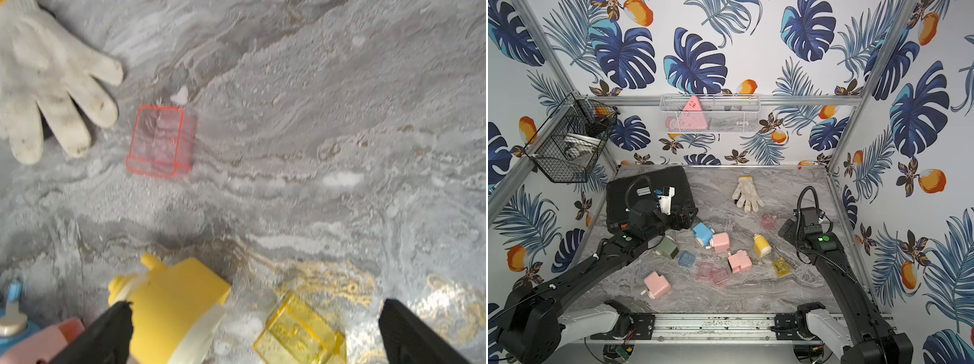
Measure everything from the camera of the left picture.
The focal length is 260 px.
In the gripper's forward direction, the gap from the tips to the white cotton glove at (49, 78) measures 25 cm.
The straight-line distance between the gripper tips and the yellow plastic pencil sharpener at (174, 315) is 12 cm.
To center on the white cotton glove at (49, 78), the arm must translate left.
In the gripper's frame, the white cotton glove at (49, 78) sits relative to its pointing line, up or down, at 4 cm up.
